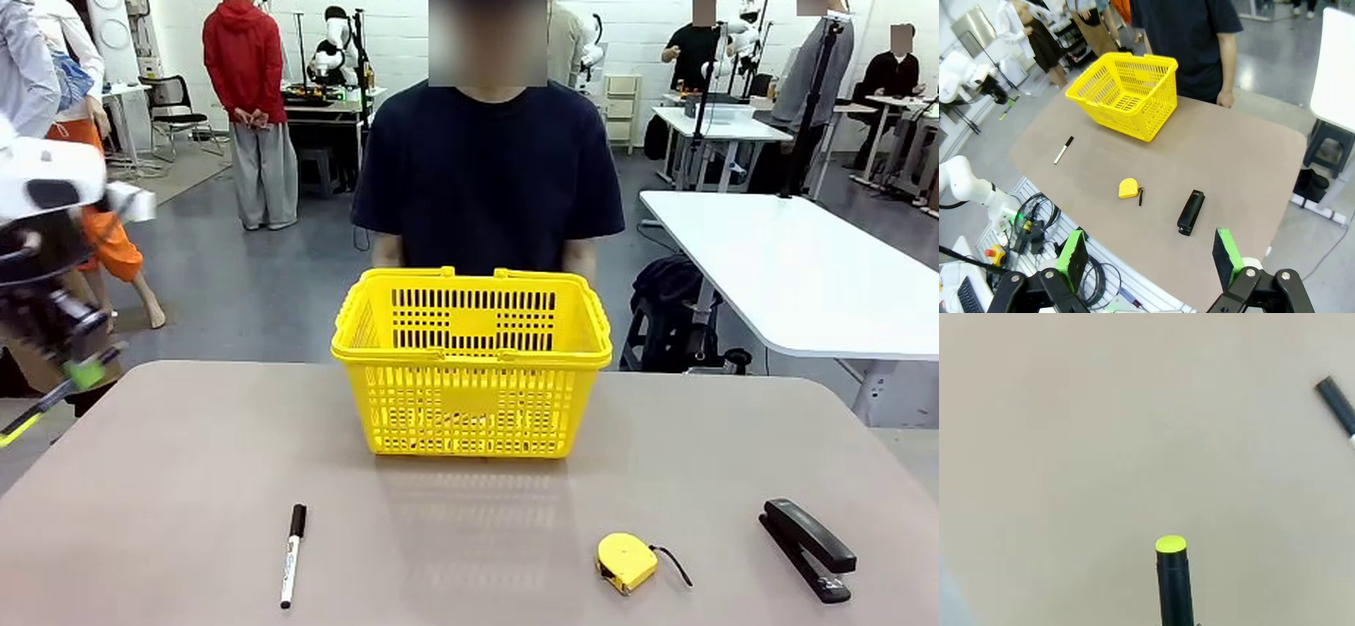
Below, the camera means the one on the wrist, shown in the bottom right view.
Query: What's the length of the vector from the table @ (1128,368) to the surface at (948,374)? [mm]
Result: My estimate is 172 millimeters.
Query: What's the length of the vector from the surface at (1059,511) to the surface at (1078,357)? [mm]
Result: My estimate is 134 millimeters.
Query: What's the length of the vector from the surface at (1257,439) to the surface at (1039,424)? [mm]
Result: My estimate is 186 millimeters.
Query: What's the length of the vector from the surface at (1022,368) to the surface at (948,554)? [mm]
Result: My estimate is 190 millimeters.
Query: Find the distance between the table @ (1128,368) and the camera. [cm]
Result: Approximately 39.5 centimeters.
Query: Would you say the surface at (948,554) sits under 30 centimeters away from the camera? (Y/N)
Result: N
